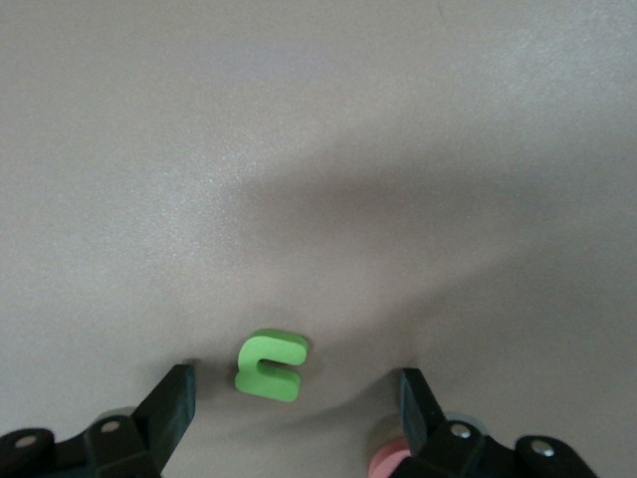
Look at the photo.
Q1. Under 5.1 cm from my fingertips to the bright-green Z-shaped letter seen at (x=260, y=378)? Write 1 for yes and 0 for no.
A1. 1

